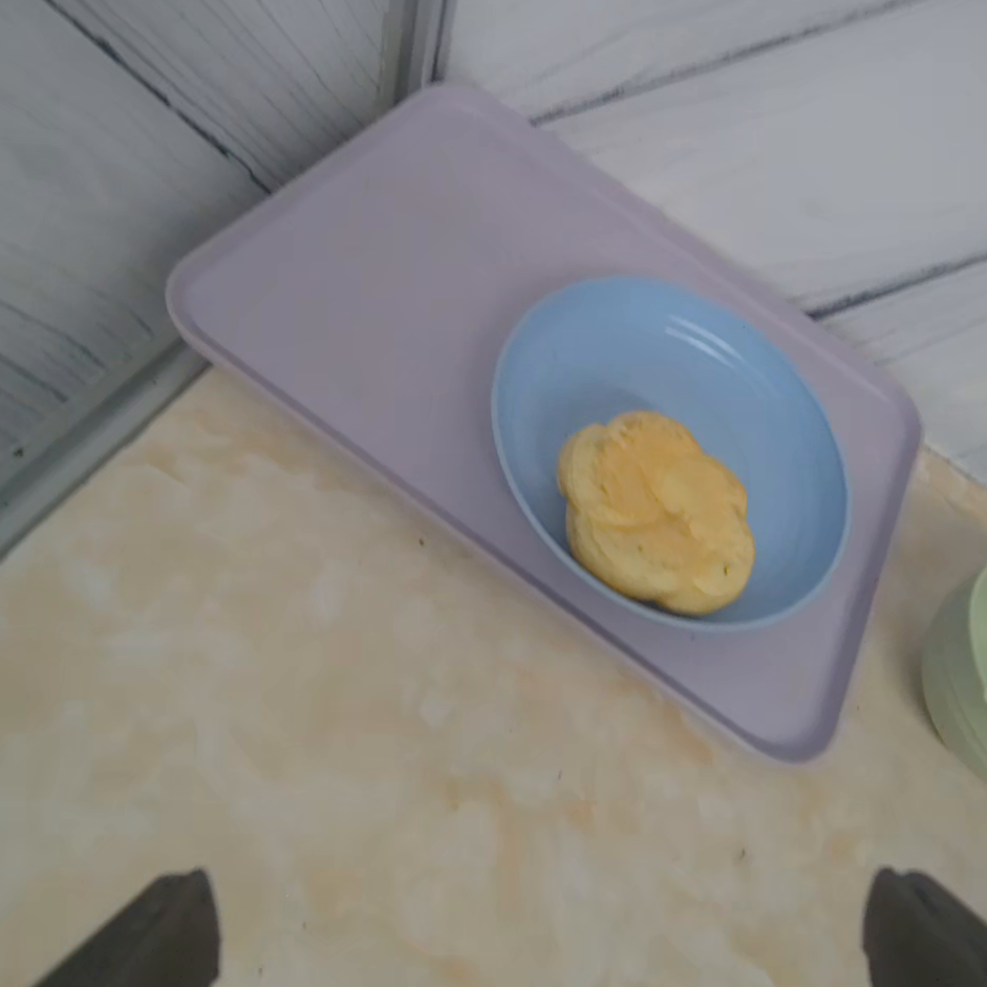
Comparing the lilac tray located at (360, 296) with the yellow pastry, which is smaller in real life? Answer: the yellow pastry
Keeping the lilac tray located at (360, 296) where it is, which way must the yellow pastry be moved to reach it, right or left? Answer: left
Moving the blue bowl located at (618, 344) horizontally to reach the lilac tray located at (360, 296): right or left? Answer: left
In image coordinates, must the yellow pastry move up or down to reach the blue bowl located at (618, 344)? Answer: up
